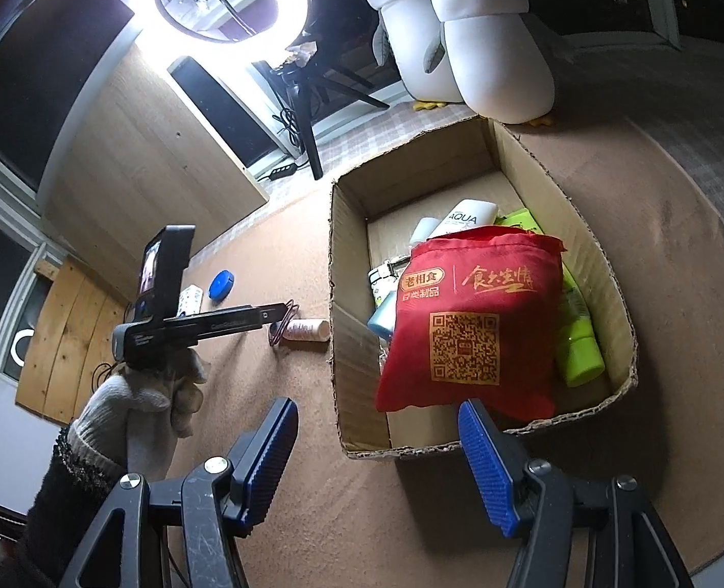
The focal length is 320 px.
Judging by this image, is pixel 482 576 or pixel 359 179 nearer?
pixel 482 576

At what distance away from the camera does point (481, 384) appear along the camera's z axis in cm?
14.1

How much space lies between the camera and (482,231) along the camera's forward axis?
0.183 metres

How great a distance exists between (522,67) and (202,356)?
529mm

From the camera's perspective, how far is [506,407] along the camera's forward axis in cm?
13.9

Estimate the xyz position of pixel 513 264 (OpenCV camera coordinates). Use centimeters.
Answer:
(8.2, -1.7, 15.6)

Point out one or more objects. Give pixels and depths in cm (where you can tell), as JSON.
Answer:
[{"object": "green tube", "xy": [580, 345], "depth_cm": 14.3}, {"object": "lit ring light", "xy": [230, 3]}, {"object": "cardboard box", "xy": [354, 300], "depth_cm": 24.5}, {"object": "red bag", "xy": [472, 325], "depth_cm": 14.8}]

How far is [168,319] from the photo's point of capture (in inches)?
8.50

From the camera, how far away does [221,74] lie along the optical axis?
0.405 m

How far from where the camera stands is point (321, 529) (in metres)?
0.196

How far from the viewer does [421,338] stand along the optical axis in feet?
0.523

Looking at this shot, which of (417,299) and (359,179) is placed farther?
(359,179)

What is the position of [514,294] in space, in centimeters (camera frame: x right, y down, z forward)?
(7.7, -0.1, 14.6)

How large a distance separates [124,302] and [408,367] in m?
0.974

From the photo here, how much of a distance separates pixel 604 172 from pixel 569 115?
0.118 meters

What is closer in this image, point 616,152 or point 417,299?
point 417,299

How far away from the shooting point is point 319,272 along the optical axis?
34.4 cm

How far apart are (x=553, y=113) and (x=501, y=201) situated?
18.2cm
